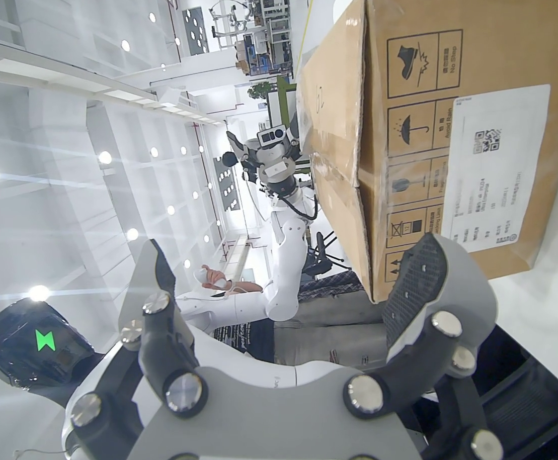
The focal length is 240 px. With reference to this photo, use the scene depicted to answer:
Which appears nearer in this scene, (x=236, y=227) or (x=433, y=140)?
(x=433, y=140)

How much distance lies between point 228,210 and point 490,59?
7.618 m

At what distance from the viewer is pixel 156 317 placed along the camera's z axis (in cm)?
7.9

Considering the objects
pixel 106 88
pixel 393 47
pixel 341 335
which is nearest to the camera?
pixel 393 47

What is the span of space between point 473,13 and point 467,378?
0.188 metres

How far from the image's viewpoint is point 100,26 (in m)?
4.410

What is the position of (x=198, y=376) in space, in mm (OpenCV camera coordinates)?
(-21, 38, 62)

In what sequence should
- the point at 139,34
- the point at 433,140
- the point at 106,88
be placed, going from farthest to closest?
the point at 139,34, the point at 106,88, the point at 433,140

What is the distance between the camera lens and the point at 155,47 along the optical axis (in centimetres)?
578.7

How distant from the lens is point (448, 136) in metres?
0.155

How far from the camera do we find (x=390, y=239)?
19.3cm

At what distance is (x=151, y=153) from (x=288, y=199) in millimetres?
6418

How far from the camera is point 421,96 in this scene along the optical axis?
5.64 inches

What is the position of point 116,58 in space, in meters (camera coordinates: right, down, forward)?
(-3.398, -3.574, 4.809)

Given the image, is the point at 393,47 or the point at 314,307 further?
the point at 314,307

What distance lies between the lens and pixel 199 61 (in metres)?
5.572

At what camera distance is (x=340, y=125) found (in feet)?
0.653

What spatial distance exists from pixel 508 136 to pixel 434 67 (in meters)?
0.078

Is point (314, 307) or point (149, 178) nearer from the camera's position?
point (314, 307)

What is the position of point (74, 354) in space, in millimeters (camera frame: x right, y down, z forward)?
(-461, 280, 524)

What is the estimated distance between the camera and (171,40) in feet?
20.136

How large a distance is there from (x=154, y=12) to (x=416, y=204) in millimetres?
8401

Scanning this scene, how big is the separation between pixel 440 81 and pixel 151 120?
7.217 meters
